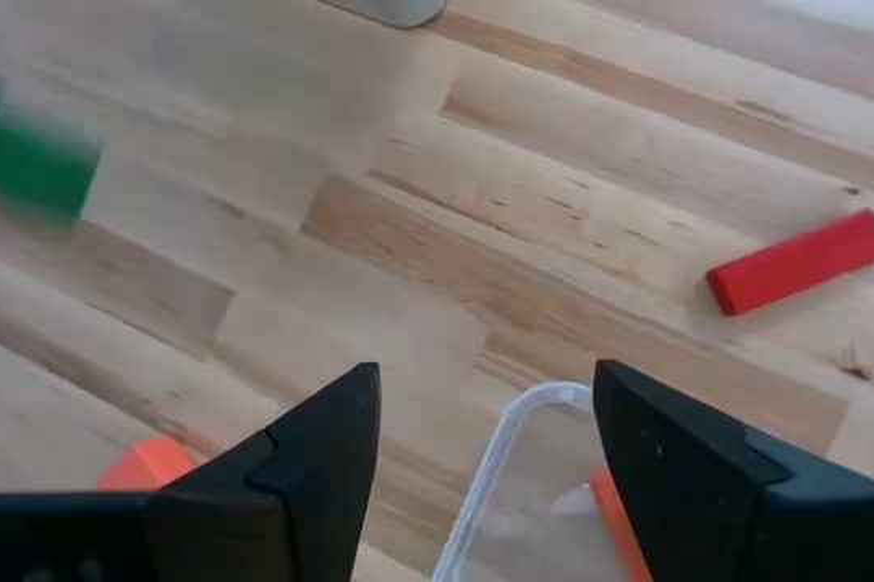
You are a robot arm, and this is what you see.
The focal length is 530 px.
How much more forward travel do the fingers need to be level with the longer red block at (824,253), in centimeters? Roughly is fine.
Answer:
about 14 centimeters
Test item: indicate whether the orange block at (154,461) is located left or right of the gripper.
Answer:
left
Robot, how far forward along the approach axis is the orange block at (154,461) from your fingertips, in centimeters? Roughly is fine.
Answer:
about 12 centimeters
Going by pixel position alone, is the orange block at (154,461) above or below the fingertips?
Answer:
below
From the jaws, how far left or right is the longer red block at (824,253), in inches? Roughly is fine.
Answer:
7 inches right
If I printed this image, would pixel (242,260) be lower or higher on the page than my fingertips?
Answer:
higher
